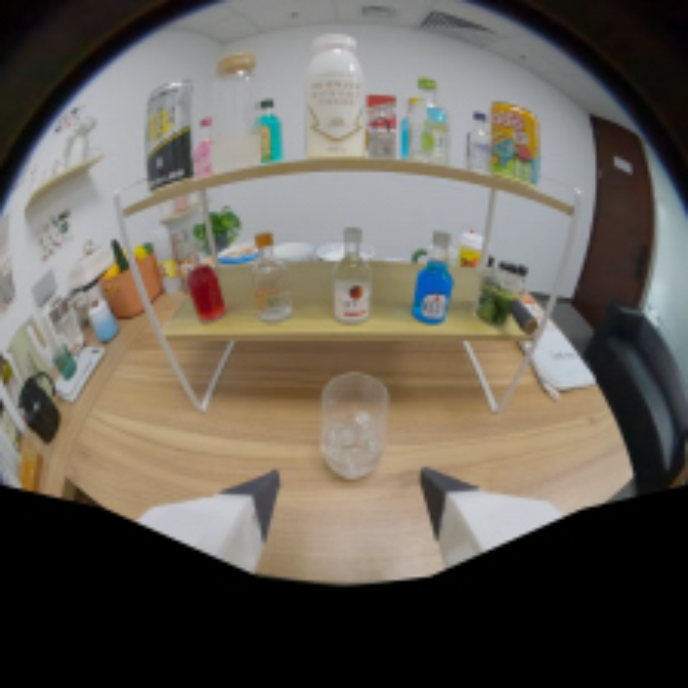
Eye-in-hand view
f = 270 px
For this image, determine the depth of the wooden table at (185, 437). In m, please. 0.34 meters.
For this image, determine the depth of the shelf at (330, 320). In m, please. 0.29 meters.
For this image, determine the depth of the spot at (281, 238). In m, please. 1.99 meters.
